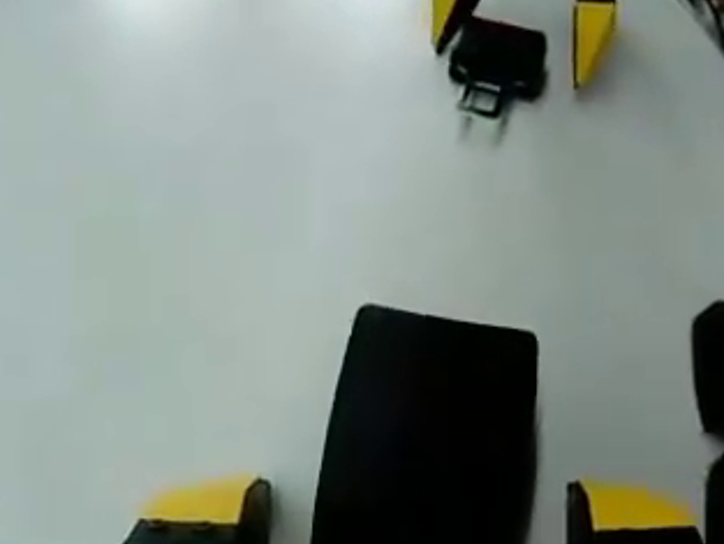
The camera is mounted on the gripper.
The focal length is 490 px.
Q1. what depth is point column 609, row 105 at
A1. ~24.1 centimeters.

Q2. Camera distance of point column 530, row 70?
A2. ~22.5 centimeters.

Q3. Say whether point column 604, row 436 is located less than 6.8 centimeters from the camera that shot this.
A3. No.

Q4. Distance of point column 3, row 390 from the lens?
A4. ~15.0 centimeters.

Q5. how far away is point column 604, row 436 from point column 56, row 325
A5. ~20.2 centimeters.

Q6. Estimate how far from the lens point column 56, row 325 is.
A6. ~16.7 centimeters.

